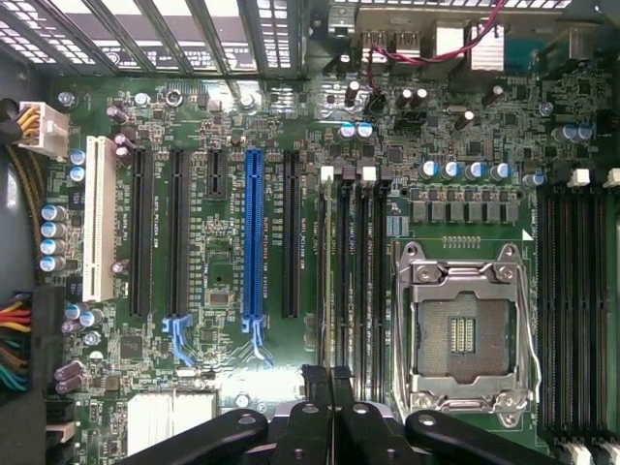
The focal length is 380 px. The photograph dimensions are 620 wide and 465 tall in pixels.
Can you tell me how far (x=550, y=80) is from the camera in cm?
22.0

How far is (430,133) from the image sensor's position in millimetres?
217

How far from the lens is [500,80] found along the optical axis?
0.22m

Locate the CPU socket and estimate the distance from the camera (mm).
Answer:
(463, 334), 212 mm

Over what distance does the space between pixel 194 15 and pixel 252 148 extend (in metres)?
0.07

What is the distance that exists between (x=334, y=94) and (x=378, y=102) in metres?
0.03

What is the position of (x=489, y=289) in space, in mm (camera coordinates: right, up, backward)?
(99, -29, -209)

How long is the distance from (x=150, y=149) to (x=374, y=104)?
0.13 metres

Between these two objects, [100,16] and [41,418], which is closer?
[100,16]

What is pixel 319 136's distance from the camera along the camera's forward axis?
21.6cm

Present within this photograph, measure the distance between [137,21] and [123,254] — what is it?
117mm

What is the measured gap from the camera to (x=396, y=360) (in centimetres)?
21.2

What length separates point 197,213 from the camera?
21.3 centimetres

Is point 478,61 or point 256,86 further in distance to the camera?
point 256,86

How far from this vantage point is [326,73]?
0.22m

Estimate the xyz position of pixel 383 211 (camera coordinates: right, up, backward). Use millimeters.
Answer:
(41, 14, -212)

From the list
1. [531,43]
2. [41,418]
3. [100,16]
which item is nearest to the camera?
[100,16]

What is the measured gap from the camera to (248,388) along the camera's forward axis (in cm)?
21.0
